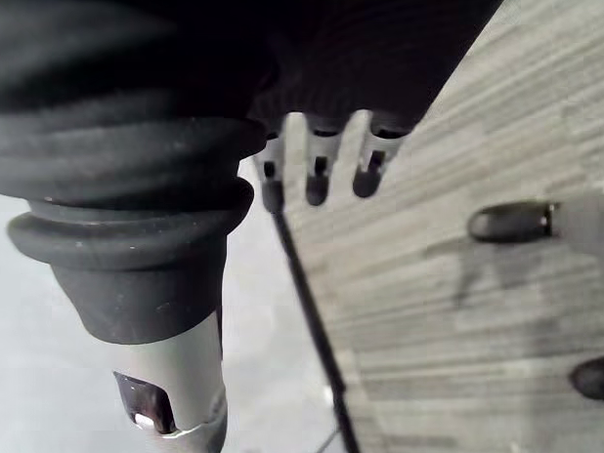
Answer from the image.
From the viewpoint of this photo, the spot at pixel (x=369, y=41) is 6.8 cm away.
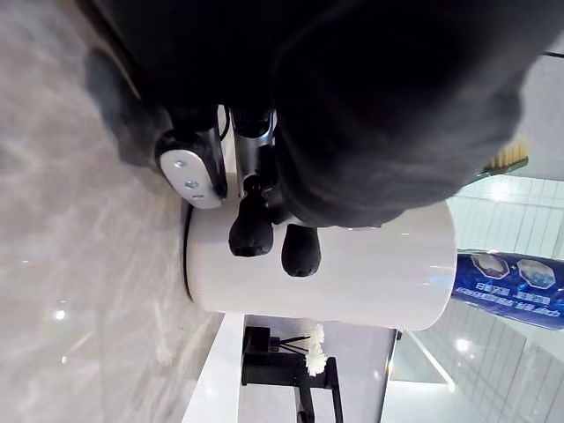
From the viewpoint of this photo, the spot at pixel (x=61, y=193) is 6.4 cm away.
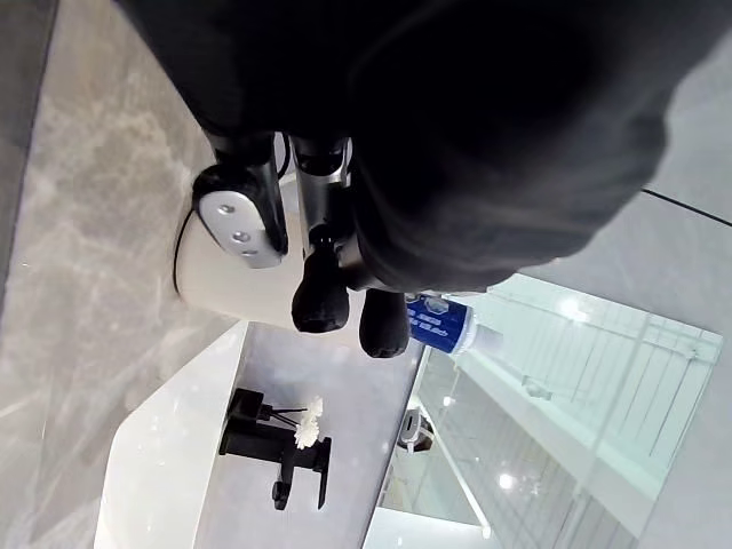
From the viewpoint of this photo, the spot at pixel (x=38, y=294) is 11.0 cm away.
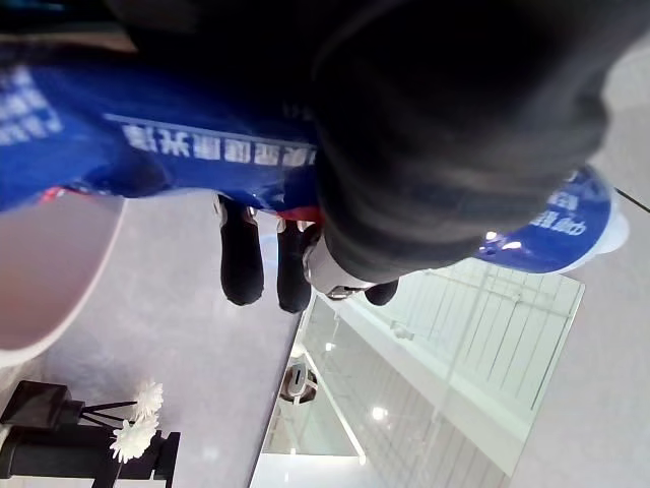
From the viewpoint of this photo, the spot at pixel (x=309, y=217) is 10.4 cm away.
